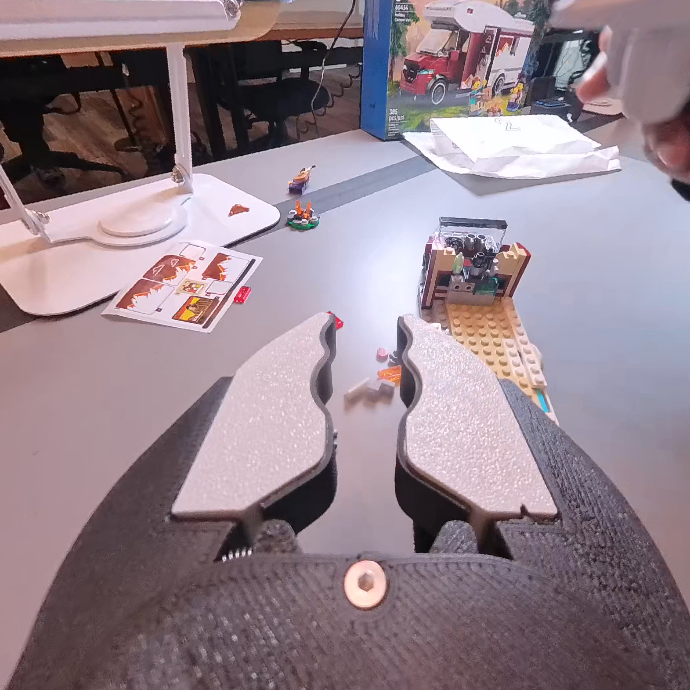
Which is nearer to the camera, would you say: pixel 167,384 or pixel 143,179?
Pixel 167,384

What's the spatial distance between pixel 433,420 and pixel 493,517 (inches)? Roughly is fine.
Around 1in

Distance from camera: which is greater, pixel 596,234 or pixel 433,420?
Pixel 596,234

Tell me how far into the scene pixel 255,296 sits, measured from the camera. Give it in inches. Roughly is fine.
Around 11in

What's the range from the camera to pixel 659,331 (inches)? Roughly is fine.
Around 10in

